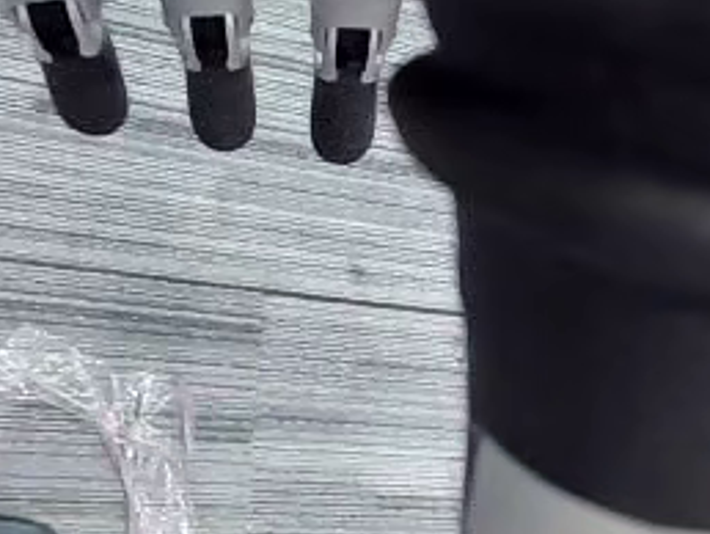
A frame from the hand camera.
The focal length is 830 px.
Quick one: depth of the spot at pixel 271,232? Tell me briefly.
Roughly 0.624 m.
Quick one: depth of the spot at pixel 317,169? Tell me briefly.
Roughly 0.643 m.
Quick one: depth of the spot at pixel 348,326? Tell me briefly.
Roughly 0.636 m.
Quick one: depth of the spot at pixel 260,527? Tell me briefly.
Roughly 0.595 m.
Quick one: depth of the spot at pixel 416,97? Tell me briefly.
Roughly 0.060 m.
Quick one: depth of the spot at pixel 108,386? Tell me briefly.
Roughly 0.568 m.
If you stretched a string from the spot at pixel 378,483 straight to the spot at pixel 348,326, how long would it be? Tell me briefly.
Roughly 0.121 m in a straight line.
